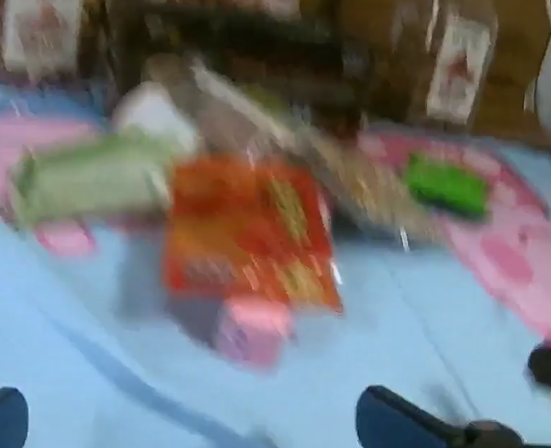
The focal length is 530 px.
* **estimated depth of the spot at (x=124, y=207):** 24.6 cm
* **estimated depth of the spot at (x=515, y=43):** 69.6 cm
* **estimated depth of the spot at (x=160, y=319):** 20.7 cm
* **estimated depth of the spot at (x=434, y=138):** 51.7 cm
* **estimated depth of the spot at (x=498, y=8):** 65.2 cm
